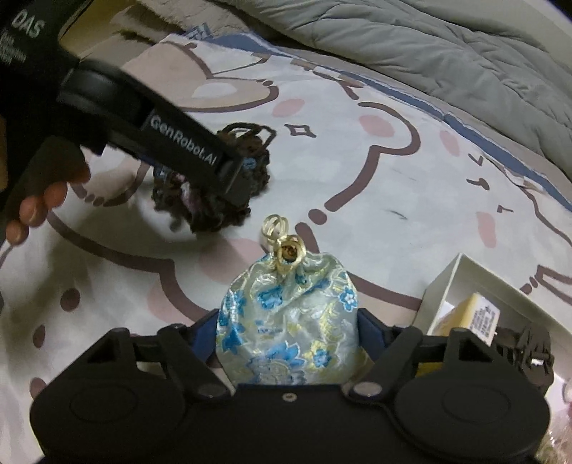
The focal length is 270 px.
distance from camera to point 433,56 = 36.1 centimeters
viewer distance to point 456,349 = 6.7 centimeters
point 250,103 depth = 28.4 centimeters
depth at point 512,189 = 25.0 centimeters
